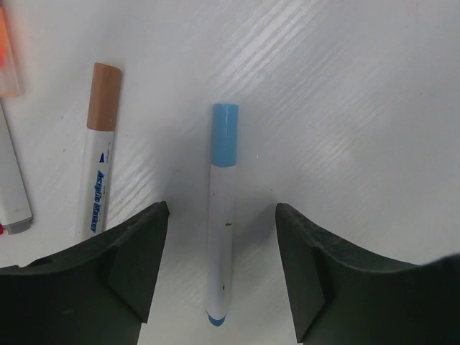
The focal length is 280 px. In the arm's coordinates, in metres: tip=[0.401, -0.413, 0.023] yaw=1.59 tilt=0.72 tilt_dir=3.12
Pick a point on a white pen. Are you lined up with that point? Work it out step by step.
White pen: pixel (221, 215)
Where the gripper would land if lowered straight down: (220, 207)
Error right in the picture ~ 0.000 m
Error up in the picture ~ -0.005 m
Picture right, in the arm's axes = (cos(yaw), sin(yaw)) = (cos(1.59), sin(1.59)) = (-0.019, 1.000)
Picture up, in the arm's axes = (-sin(yaw), cos(yaw)) = (-1.000, -0.019)
Move = error right * picture right + error up * picture up = 0.000 * (-0.019, 1.000) + (-0.005) * (-1.000, -0.019) = (0.005, 0.000) m
New position = tip + move = (0.401, -0.413) + (0.005, 0.000) = (0.406, -0.413) m
Length of the move = sqrt(0.005**2 + 0.000**2) = 0.005 m
Lined up (within 0.02 m)? 0.005 < 0.02, so yes
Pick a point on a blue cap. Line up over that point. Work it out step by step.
Blue cap: pixel (224, 113)
Where the gripper would land if lowered straight down: (220, 207)
Error right in the picture ~ 0.002 m
Error up in the picture ~ 0.048 m
Picture right, in the arm's axes = (cos(yaw), sin(yaw)) = (cos(1.59), sin(1.59)) = (-0.019, 1.000)
Picture up, in the arm's axes = (-sin(yaw), cos(yaw)) = (-1.000, -0.019)
Move = error right * picture right + error up * picture up = 0.002 * (-0.019, 1.000) + 0.048 * (-1.000, -0.019) = (-0.048, 0.001) m
New position = tip + move = (0.401, -0.413) + (-0.048, 0.001) = (0.353, -0.412) m
Length of the move = sqrt((-0.048)**2 + 0.001**2) = 0.048 m
Lined up to begin with (within 0.02 m)? 0.048 >= 0.02, so no
